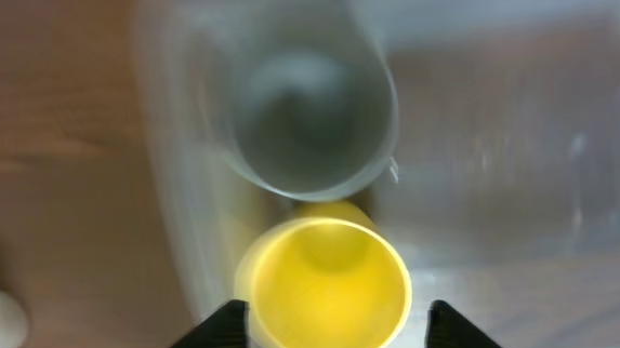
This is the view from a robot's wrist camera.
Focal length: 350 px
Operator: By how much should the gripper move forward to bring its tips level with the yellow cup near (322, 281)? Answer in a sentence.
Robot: The yellow cup near (322, 281) lies ahead of the gripper tips, along the gripper axis, by 123 mm.
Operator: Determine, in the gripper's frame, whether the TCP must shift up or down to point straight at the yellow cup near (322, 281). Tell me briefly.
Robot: Move down.
